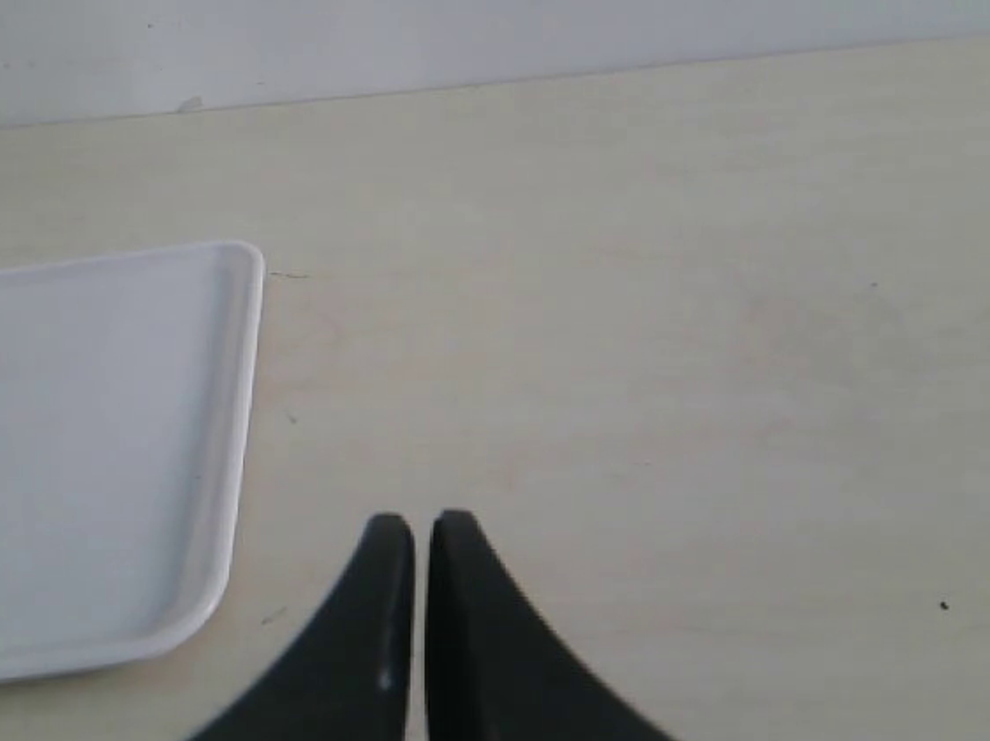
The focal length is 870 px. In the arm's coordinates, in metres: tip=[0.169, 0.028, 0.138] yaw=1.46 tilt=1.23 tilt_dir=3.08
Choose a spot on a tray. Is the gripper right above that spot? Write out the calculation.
Tray: at (44, 435)
Going straight down, the gripper lands: below the picture
Offset right in the picture: about -0.193 m
Offset up in the picture: about 0.205 m
Picture right, in the arm's axes = (cos(yaw), sin(yaw)) = (cos(1.46), sin(1.46)) = (0.111, 0.994)
Picture up, in the arm's axes = (-sin(yaw), cos(yaw)) = (-0.994, 0.111)
Move = offset right * picture right + offset up * picture up = -0.193 * (0.111, 0.994) + 0.205 * (-0.994, 0.111) = (-0.225, -0.169) m
Goal = tip + move = (0.169, 0.028) + (-0.225, -0.169) = (-0.056, -0.141) m
Distance to move = sqrt((-0.225)^2 + (-0.169)^2) = 0.281 m
Lined up (within 0.02 m)? 0.281 >= 0.02, so no
